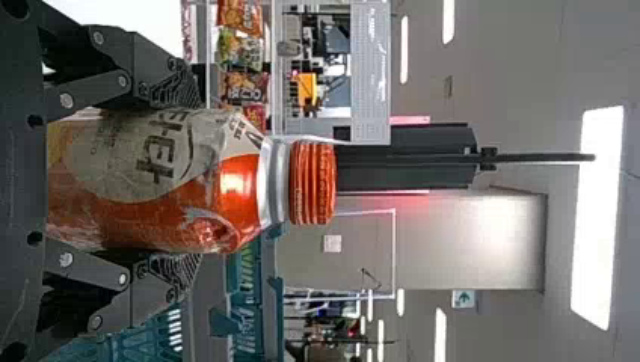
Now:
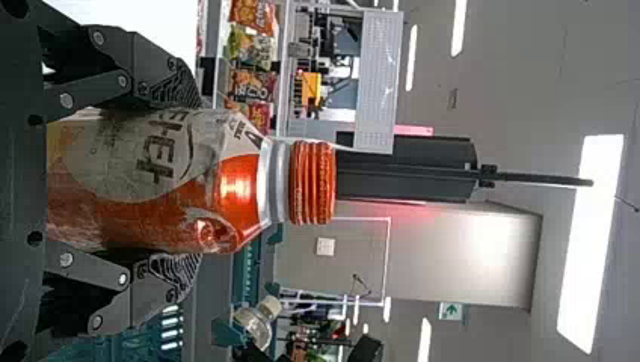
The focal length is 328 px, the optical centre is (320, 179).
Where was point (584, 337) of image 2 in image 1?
[599, 313]
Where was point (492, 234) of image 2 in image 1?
[499, 218]
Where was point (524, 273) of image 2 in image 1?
[534, 255]
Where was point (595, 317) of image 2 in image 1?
[609, 292]
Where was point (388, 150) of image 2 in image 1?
[386, 141]
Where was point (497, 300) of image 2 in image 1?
[508, 284]
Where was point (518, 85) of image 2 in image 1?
[513, 66]
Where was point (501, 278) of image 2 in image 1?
[511, 261]
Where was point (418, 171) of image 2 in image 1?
[418, 159]
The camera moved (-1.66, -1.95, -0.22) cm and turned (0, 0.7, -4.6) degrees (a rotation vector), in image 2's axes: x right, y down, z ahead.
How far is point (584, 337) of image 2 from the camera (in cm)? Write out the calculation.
Same point in image 1: (599, 313)
Lens distortion: small
Corrected for the turn = (599, 313) rotated by (0, -0.7, 4.6) degrees = (581, 333)
Disparity in y = 333 − 337 = -4 px, too small to triangulate
Depth ≈ 180.2 cm
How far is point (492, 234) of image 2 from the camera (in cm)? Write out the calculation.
Same point in image 1: (499, 218)
Lens distortion: small
Corrected for the turn = (499, 218) rotated by (0, -0.7, 4.6) degrees = (490, 232)
Disparity in x = 490 − 492 = -2 px, too small to triangulate
Depth ≈ 236.1 cm
